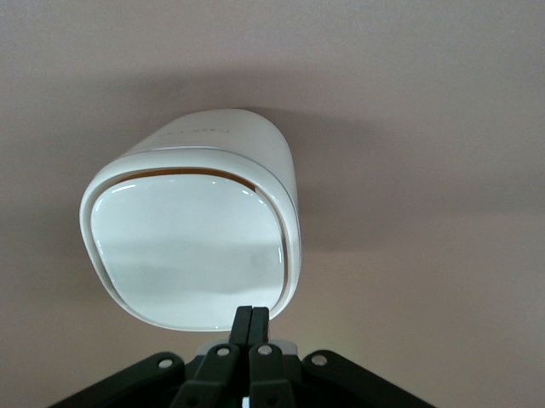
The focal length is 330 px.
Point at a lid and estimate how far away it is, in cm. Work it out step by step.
Position in the image: (190, 248)
Edges: (99, 257), (283, 247)
Size in the image = sqrt((283 - 99)^2 + (257 - 247)^2) = 184 px
Physical size: about 11.5 cm
Depth = focal length * physical size / size in the image = 330 * 11.5 / 184 = 20.6 cm
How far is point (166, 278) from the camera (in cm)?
20.9
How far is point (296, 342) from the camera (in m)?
0.436
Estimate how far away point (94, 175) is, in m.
0.329
